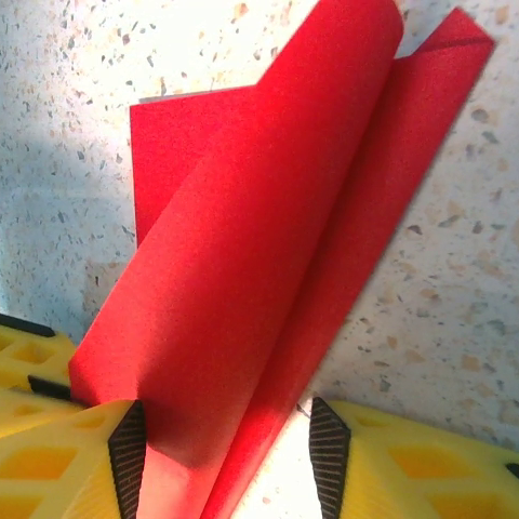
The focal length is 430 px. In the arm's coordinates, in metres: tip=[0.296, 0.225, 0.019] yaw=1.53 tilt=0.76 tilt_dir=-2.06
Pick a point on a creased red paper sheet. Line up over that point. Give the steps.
Creased red paper sheet: pixel (184, 335)
Where the gripper would land: (229, 421)
Gap right in the picture: about -0.003 m
Gap up in the picture: about 0.021 m
Picture right, in the arm's axes = (cos(yaw), sin(yaw)) = (cos(1.53), sin(1.53)) = (0.041, 0.999)
Picture up, in the arm's axes = (-sin(yaw), cos(yaw)) = (-0.999, 0.041)
Move = gap right * picture right + gap up * picture up = -0.003 * (0.041, 0.999) + 0.021 * (-0.999, 0.041) = (-0.021, -0.002) m
Target = tip + move = (0.296, 0.225) + (-0.021, -0.002) = (0.275, 0.223) m
Distance to move = sqrt((-0.021)^2 + (-0.002)^2) = 0.021 m
Lined up before the move (within 0.02 m)? 0.021 >= 0.02, so no
